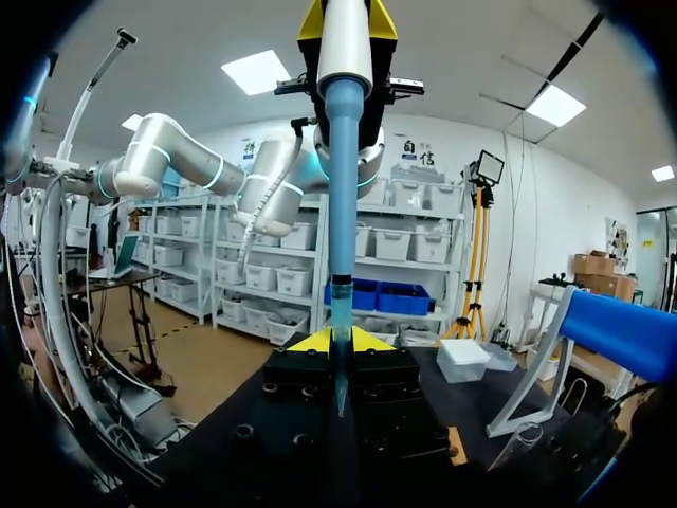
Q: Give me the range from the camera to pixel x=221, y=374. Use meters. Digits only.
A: 1.29
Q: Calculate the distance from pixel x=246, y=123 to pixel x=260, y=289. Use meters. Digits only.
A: 2.30
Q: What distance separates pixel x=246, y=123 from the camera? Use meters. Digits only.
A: 2.58
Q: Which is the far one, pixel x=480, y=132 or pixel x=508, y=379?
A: pixel x=480, y=132
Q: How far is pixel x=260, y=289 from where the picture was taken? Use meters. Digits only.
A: 1.97
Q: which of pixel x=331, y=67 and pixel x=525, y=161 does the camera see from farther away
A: pixel x=525, y=161
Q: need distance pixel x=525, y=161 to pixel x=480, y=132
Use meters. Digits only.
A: 0.72
